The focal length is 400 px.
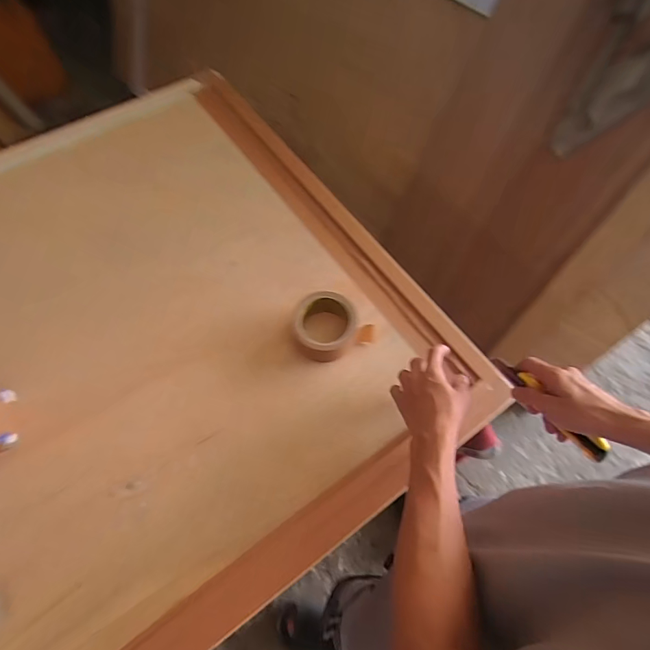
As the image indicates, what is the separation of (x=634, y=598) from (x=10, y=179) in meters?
0.914

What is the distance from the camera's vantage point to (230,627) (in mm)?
481

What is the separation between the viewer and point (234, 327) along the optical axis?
0.655m

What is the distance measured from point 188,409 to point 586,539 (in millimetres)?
489

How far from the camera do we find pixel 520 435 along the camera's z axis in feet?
4.325

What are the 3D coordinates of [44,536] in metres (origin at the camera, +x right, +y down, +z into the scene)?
(-0.349, 0.263, 0.501)

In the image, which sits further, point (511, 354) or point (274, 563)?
point (511, 354)

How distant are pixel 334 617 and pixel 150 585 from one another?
31.2 centimetres

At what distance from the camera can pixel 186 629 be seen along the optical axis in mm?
477

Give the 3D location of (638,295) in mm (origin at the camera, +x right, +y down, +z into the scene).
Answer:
(827, -77, 1064)

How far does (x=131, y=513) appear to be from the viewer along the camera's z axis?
0.524m

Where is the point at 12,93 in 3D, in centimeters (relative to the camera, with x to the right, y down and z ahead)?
(-136.7, -101.3, 176.2)

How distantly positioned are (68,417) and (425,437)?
1.618ft

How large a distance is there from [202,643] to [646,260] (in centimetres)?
121.2

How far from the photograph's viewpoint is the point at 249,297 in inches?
26.91

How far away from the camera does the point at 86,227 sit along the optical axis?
0.740m

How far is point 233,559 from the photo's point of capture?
508mm

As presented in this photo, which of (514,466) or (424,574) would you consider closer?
(424,574)

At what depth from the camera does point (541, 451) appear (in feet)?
4.289

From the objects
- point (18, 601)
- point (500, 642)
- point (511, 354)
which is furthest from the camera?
point (511, 354)

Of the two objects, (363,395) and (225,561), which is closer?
(225,561)

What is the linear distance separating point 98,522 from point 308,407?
1.001 ft

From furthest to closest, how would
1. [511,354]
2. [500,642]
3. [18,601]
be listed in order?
[511,354] → [18,601] → [500,642]
